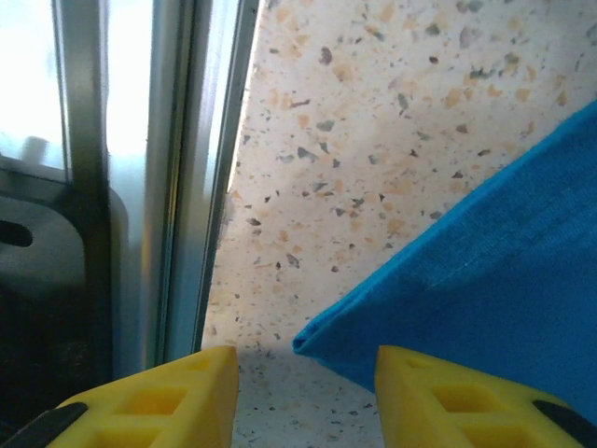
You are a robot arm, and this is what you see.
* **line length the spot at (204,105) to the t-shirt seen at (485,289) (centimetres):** 8.0
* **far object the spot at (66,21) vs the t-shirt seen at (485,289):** t-shirt seen at (485,289)
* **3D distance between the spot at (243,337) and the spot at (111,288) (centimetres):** 3.9
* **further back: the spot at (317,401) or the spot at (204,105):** spot at (317,401)
